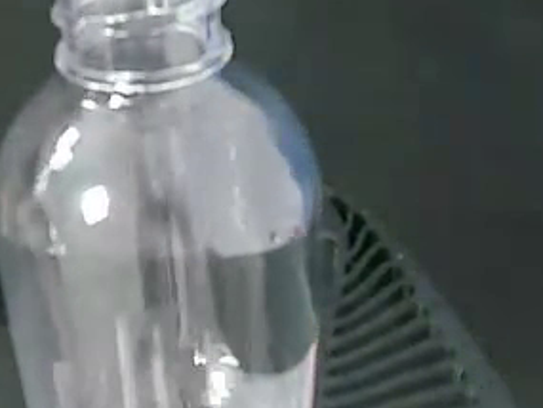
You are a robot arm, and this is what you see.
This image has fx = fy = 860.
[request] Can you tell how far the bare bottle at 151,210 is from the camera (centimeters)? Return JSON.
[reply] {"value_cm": 11.2}
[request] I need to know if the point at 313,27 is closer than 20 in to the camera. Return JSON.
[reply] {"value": true}
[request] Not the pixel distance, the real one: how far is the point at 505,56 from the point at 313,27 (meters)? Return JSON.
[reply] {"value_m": 0.058}
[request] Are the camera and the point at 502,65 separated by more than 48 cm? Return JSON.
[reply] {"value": false}
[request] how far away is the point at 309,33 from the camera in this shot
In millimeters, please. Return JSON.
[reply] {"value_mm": 254}
